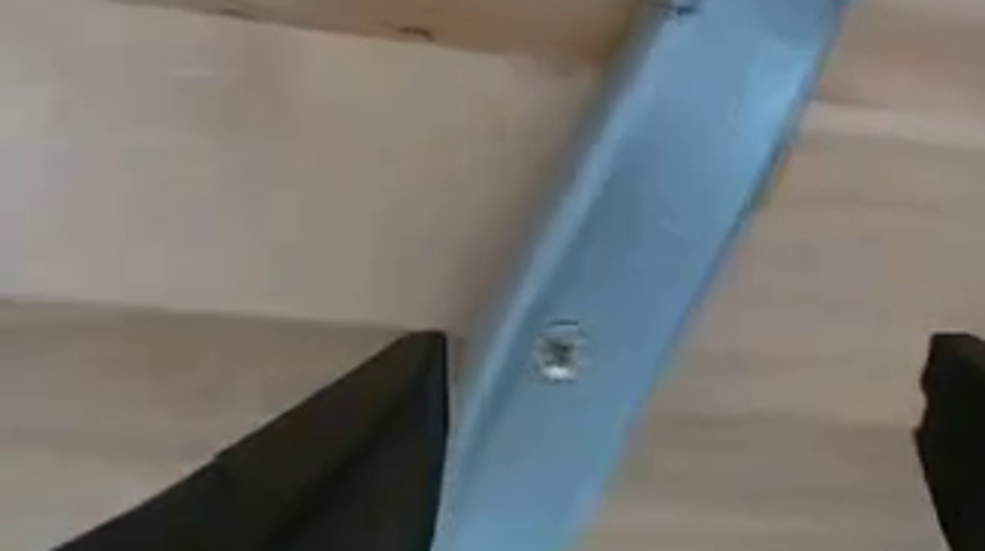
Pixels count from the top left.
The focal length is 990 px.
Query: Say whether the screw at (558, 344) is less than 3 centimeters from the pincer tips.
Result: No
